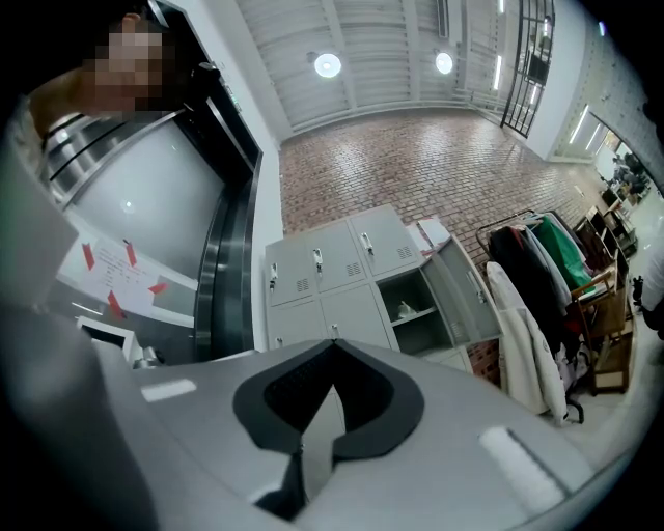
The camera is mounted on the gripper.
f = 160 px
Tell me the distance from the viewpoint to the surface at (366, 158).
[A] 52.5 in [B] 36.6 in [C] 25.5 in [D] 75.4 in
D
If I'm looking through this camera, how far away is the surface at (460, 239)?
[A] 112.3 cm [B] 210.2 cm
A
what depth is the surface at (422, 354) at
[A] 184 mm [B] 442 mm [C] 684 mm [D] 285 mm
C
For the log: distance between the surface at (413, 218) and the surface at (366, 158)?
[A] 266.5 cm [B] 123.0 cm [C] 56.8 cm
B
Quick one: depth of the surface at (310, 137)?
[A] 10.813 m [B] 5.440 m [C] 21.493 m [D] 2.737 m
D
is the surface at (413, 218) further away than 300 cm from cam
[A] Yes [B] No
B
